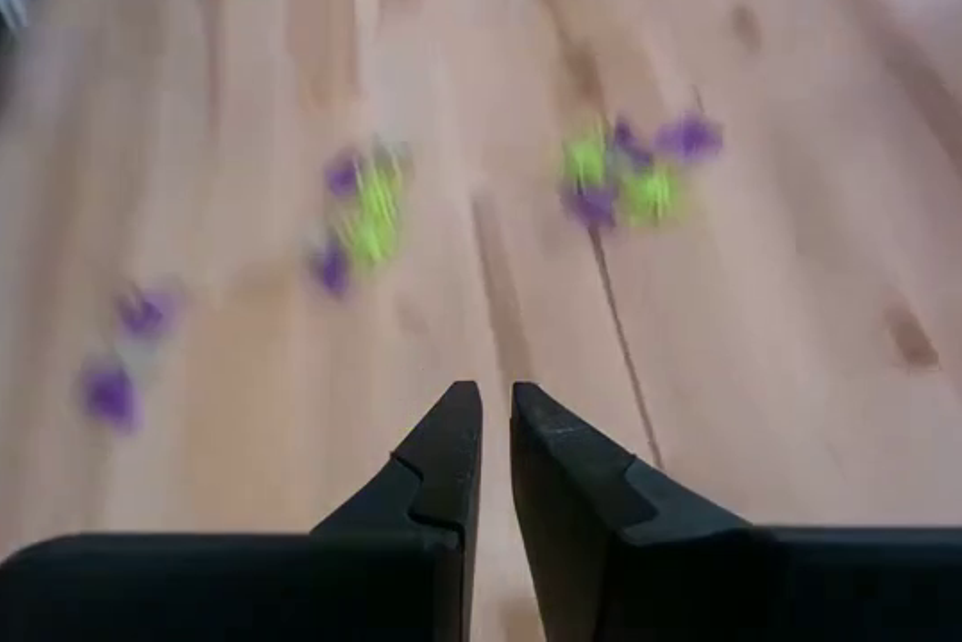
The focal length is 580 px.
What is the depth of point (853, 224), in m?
0.193
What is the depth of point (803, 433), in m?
0.173
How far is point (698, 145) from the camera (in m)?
0.222
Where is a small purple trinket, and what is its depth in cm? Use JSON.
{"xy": [108, 383], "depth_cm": 26.2}
